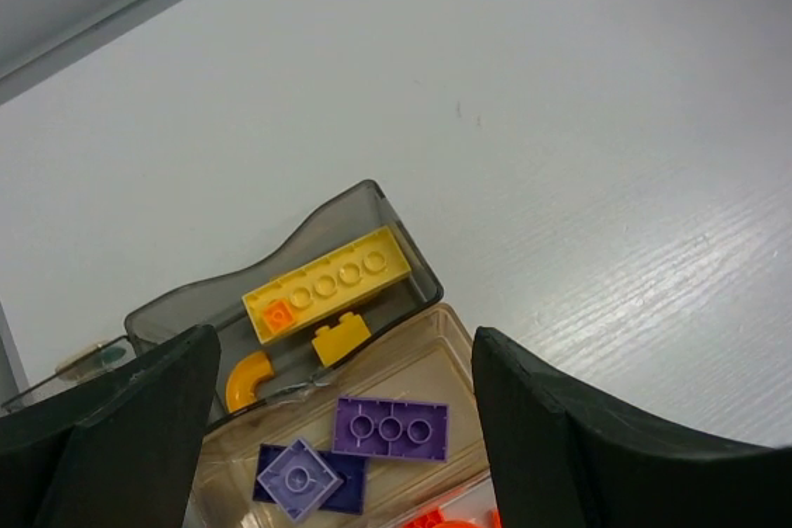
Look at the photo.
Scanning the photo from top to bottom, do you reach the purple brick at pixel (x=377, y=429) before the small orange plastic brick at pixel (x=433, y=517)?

Yes

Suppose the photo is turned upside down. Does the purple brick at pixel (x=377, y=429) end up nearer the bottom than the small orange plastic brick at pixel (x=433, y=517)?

Yes

